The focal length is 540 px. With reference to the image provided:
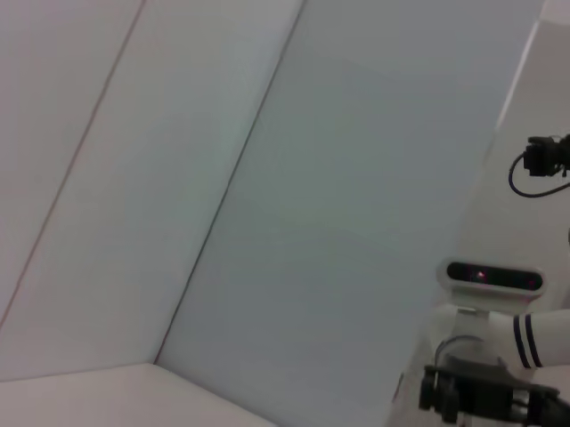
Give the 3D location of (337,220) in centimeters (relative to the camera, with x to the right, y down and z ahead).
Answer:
(9.7, 0.7, 89.2)

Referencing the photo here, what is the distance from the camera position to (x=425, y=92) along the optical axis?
881 mm

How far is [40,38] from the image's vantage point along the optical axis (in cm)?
49.7

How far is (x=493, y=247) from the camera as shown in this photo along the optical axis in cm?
170.4

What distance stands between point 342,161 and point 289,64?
19.6 centimetres

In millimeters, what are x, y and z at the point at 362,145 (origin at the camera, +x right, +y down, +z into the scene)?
(138, -116, 896)

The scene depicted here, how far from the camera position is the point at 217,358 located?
3.014 ft

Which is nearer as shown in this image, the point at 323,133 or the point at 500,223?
the point at 323,133

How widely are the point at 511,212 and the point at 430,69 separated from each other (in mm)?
962

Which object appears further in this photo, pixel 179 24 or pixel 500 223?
pixel 500 223

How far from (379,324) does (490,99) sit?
39.5cm

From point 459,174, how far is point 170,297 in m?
0.509

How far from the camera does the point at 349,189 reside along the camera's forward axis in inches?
35.16

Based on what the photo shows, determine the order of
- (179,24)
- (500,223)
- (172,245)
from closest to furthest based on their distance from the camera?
(179,24) < (172,245) < (500,223)

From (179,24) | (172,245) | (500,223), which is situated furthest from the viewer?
(500,223)

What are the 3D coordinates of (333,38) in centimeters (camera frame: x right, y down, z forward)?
(9.2, -30.1, 92.4)

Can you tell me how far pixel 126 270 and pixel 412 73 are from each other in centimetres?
54.5

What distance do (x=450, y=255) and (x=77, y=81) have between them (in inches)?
23.18

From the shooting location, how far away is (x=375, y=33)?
35.74 inches

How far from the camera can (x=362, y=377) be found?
85.7cm

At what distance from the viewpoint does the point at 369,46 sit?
908mm

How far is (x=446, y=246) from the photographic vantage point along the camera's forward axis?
0.851 m
